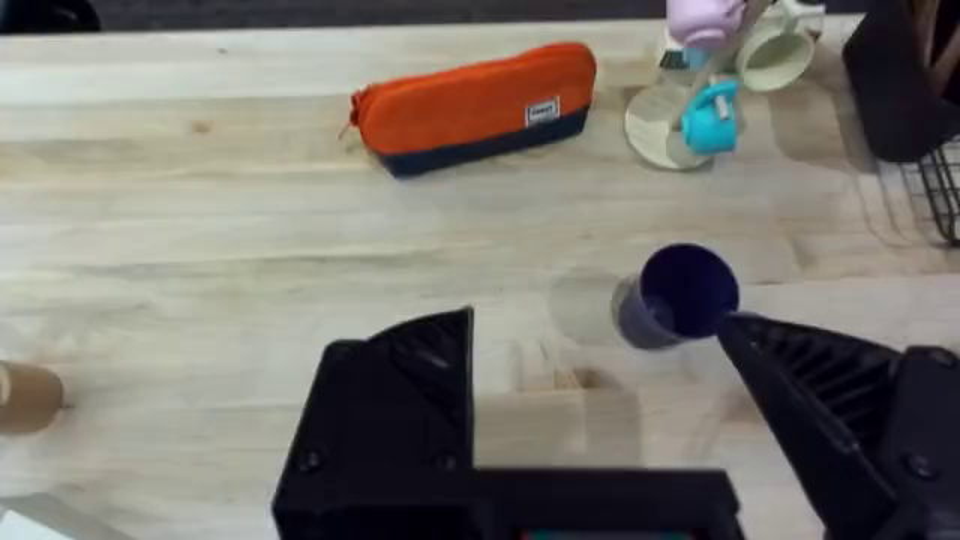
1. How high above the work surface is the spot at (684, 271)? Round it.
7 cm.
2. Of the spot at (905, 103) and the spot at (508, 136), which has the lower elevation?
The spot at (508, 136).
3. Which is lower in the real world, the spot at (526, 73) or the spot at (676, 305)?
The spot at (676, 305).
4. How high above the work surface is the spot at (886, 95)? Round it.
8 cm.
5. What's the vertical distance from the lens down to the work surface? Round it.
50 cm.
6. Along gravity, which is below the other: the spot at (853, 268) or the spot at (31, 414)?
The spot at (853, 268).
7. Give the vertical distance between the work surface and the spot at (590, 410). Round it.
0 cm.
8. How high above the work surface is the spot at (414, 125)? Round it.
6 cm.
